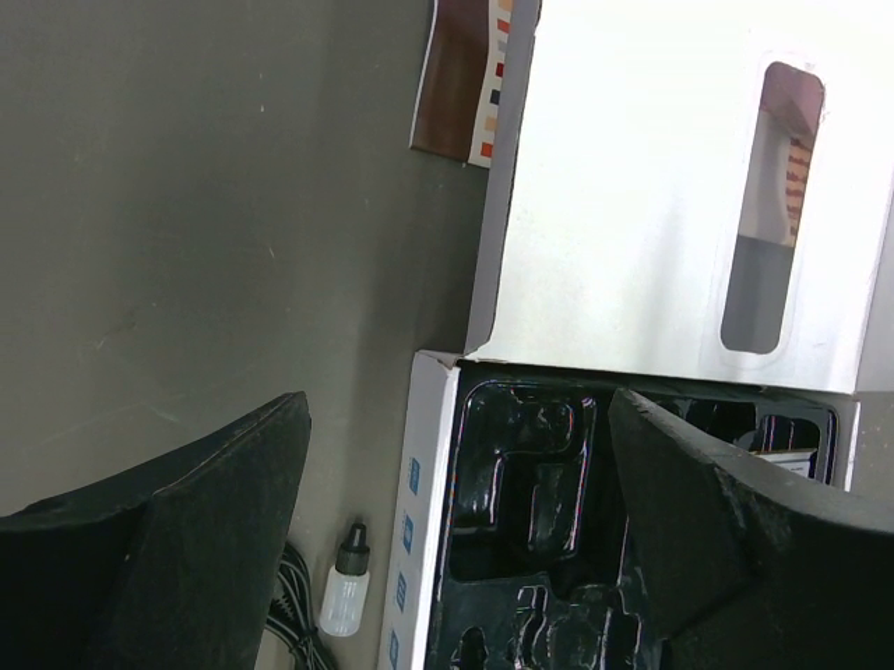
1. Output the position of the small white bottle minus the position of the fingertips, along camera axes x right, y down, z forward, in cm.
(-5.3, 10.1, 12.2)
